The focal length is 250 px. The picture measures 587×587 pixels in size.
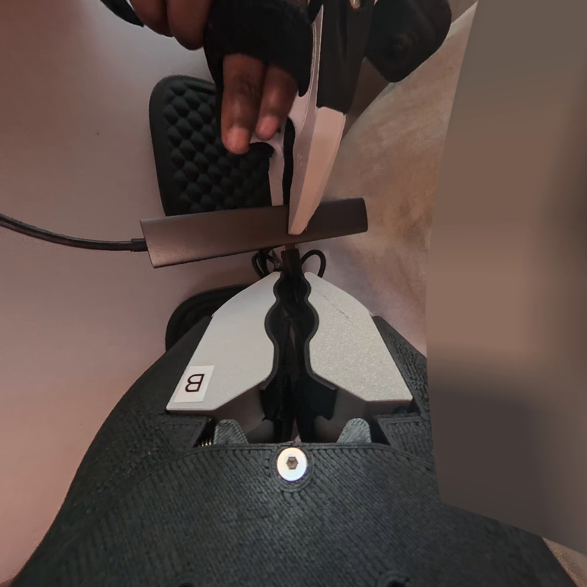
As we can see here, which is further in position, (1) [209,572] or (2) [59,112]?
(2) [59,112]

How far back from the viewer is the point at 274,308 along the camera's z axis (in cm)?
9.9

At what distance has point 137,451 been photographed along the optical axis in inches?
2.19

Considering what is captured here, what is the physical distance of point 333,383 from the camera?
0.227ft

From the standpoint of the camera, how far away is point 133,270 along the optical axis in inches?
9.18

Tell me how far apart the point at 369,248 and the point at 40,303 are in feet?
0.95

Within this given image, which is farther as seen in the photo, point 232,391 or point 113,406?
point 113,406

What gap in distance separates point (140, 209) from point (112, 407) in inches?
7.15

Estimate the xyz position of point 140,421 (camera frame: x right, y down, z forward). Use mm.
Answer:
(-37, 31, 61)

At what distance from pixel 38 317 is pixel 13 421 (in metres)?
0.08

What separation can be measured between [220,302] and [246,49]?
0.19 m

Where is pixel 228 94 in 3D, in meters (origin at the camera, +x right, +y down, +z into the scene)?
(-0.026, -0.081, 0.101)

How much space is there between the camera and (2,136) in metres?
0.20

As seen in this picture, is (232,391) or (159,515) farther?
(232,391)

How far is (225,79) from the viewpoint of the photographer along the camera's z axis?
101mm

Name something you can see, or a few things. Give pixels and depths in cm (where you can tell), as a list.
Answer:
- black cable plug [289, 257]
- slim grey hub [222, 233]: 11.7 cm

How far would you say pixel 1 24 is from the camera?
0.21 m

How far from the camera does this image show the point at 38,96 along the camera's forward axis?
0.21m
